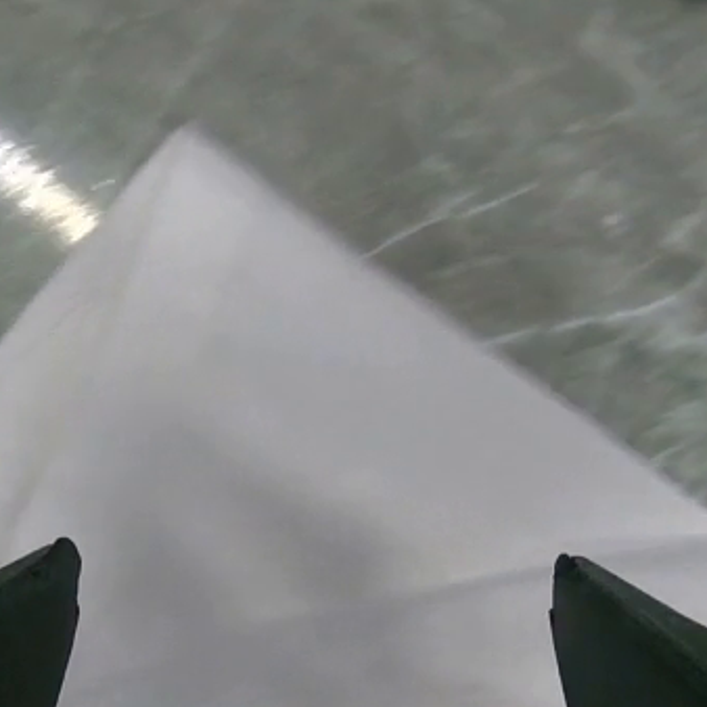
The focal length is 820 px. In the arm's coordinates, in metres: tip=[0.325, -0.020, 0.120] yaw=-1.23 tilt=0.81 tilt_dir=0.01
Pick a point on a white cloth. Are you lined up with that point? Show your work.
White cloth: pixel (318, 503)
Going straight down, the gripper lands at: (214, 485)
Offset right in the image ≈ 0.034 m
Offset up in the image ≈ -0.007 m
Image right, in the arm's axes = (cos(yaw), sin(yaw)) = (cos(-1.23), sin(-1.23)) = (0.334, -0.942)
Image up, in the arm's axes = (-sin(yaw), cos(yaw)) = (0.942, 0.334)
Move = offset right × image right + offset up × image up = 0.034 × (0.334, -0.942) + (-0.007) × (0.942, 0.334) = (0.005, -0.034) m
New position = tip + move = (0.325, -0.020) + (0.005, -0.034) = (0.330, -0.054) m
Length of the move = √(0.005² + (-0.034)²) = 0.034 m
Lined up (within 0.02 m)? 0.034 ≥ 0.02, so no
